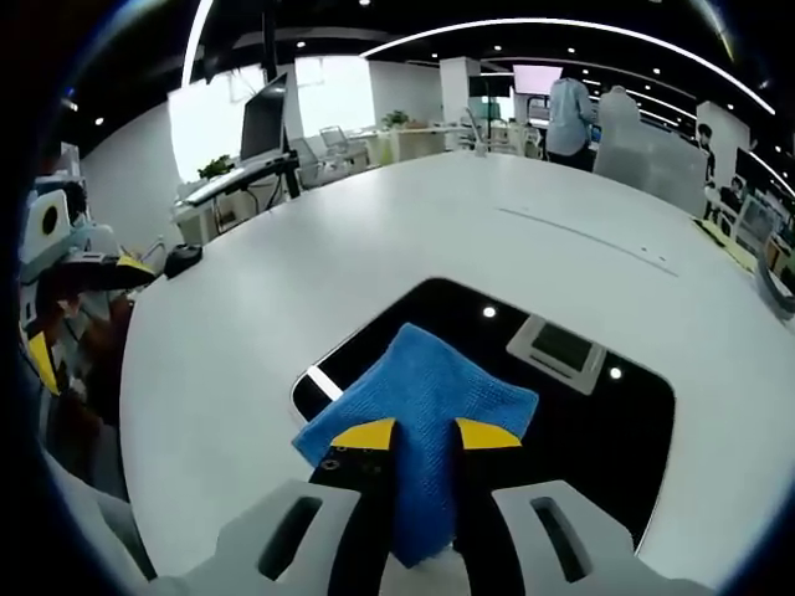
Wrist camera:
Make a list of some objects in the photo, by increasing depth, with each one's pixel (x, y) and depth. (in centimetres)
black glass scale: [601, 424], 11.3 cm
black monitor: [262, 129], 53.6 cm
white desk: [195, 211], 127.7 cm
green potted plant: [224, 164], 178.2 cm
black monitor: [480, 86], 274.7 cm
office chair: [339, 147], 332.7 cm
white desk: [405, 144], 337.5 cm
green potted plant: [396, 118], 342.8 cm

